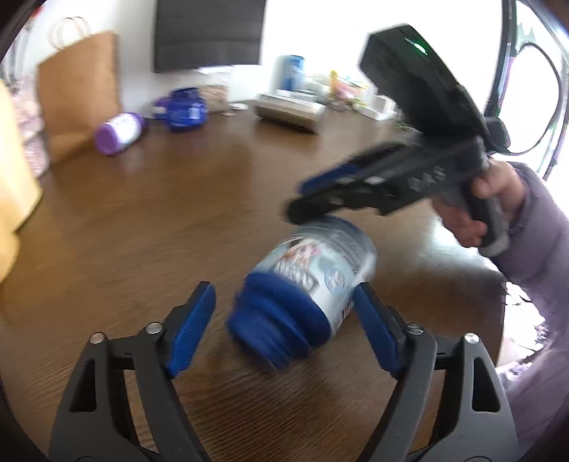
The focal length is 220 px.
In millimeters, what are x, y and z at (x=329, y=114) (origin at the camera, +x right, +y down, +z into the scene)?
(138, -331, 574)

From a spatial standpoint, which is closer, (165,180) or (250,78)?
(165,180)

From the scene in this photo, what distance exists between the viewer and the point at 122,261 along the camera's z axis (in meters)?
0.159

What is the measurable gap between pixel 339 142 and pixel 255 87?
0.372m

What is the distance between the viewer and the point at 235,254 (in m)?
0.186

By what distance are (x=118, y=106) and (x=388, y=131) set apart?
734 millimetres

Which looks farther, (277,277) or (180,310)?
(277,277)

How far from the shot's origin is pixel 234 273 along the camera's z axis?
0.173 m

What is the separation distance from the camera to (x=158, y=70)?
304 millimetres

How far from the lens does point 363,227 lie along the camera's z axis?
0.770 ft

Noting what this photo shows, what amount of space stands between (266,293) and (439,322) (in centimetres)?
17.5

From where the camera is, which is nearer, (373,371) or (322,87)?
(373,371)

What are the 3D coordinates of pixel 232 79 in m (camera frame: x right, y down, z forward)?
(-0.143, -0.427, 0.520)

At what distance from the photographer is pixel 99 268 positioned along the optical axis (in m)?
0.148

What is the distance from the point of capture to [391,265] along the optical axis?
200mm

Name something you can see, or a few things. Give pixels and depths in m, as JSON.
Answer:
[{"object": "bottle", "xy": [312, 284], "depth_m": 0.104}]

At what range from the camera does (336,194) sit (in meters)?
0.129

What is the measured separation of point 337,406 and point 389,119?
2.877ft
